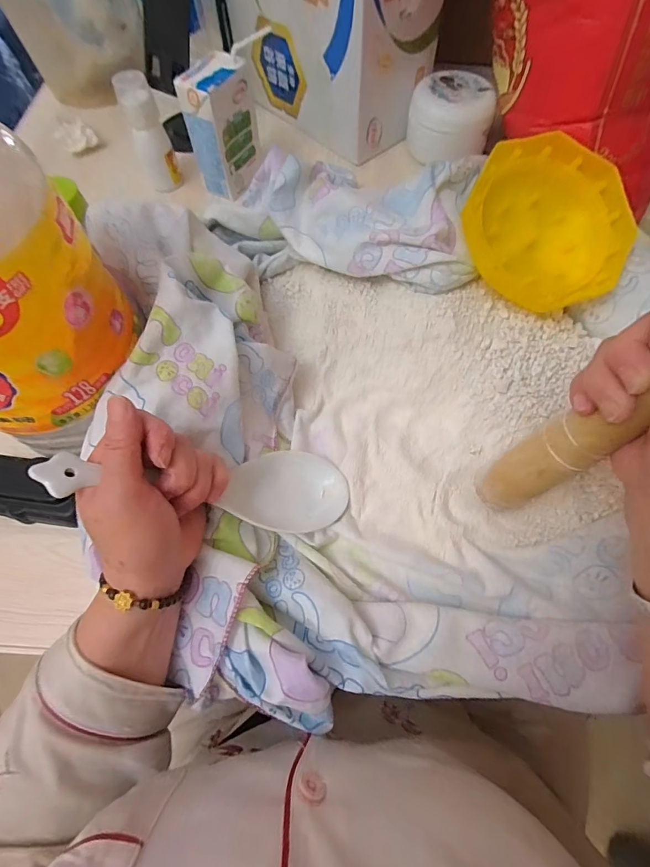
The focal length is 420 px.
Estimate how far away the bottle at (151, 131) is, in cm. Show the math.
Edge pixels: (125, 71), (169, 192)
Physical size across the view ≈ 13.5 cm
Size in pixels = √((169 − 125)² + (192 − 71)²) = 129 px
Depth = focal length × physical size / size in pixels = 420 × 13.5 / 129 = 44.0 cm
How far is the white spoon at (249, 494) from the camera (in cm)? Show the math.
Edge pixels: (34, 480), (346, 480)
Physical size across the view ≈ 21.6 cm
Size in pixels = 346 − 34 = 312 px
Depth = focal length × physical size / size in pixels = 420 × 21.6 / 312 = 29.1 cm
